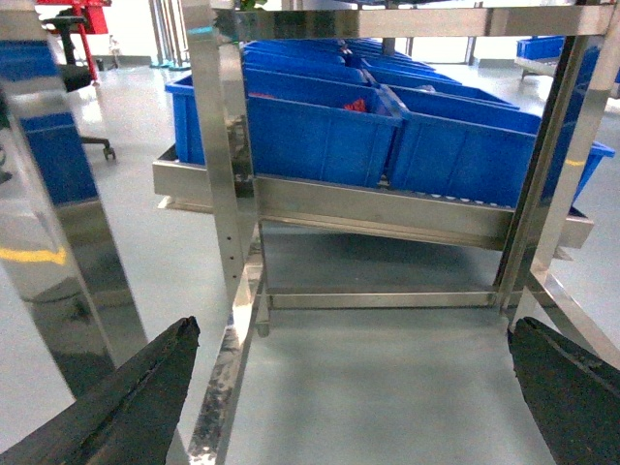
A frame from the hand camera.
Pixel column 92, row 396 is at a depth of 7.2cm.
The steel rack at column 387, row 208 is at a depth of 85.6cm.
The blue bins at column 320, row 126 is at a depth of 79.7cm.
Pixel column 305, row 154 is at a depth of 83.1cm.
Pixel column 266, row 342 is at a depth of 88.3cm.
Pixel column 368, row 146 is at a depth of 82.5cm.
